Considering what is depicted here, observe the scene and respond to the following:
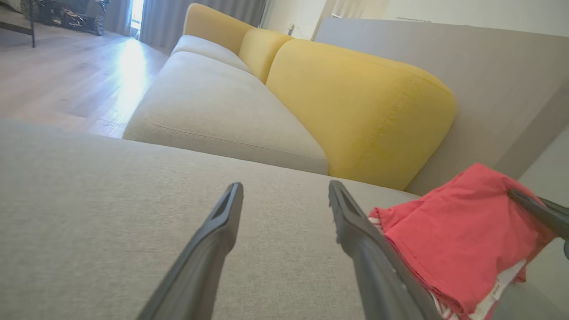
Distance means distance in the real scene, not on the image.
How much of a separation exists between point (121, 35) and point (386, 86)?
11.382 ft

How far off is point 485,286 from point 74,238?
41.3 cm

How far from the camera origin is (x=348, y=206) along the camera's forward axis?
0.290ft

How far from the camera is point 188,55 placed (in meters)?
1.164

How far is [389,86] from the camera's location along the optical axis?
0.613 meters

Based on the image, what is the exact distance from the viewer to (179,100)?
566mm

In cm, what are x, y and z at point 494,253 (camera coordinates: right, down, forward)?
(25.8, 10.3, 25.5)

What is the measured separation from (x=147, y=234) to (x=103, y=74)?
1806 millimetres

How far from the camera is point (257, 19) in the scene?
3.145 metres

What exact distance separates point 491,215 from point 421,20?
134.6 cm

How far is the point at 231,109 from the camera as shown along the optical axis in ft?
2.076

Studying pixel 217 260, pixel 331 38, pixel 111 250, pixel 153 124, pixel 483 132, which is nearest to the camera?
pixel 217 260

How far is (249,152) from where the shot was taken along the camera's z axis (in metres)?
0.560

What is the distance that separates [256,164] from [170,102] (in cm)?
31.5

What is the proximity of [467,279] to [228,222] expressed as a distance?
309 mm

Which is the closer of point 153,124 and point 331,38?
point 153,124

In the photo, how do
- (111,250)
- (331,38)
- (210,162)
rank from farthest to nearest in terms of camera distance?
(331,38)
(210,162)
(111,250)

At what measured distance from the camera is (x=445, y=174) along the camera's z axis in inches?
28.45

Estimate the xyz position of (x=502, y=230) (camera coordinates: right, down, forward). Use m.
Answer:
(0.281, 0.079, 0.268)

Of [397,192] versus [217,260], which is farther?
[397,192]

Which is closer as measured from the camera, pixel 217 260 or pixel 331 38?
pixel 217 260

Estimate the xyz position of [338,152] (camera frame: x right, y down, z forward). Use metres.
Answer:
(0.183, -0.058, 0.730)

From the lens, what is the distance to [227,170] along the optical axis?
34.4 cm
